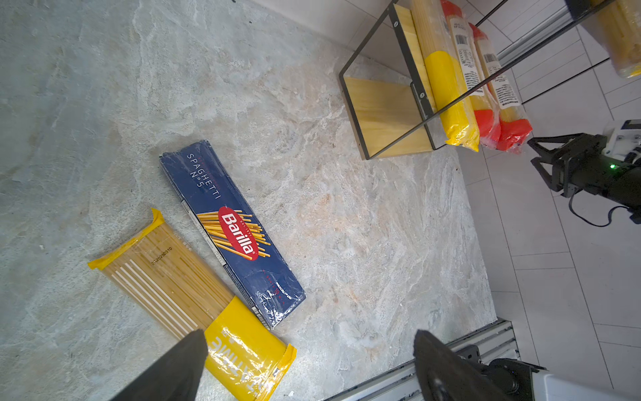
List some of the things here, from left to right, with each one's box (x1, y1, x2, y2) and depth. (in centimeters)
yellow spaghetti package: [88, 209, 296, 401], 27.2 cm
blue spaghetti box: [160, 140, 305, 329], 31.5 cm
yellow spaghetti package: [412, 0, 479, 151], 37.4 cm
red pasta package: [469, 24, 532, 154], 41.7 cm

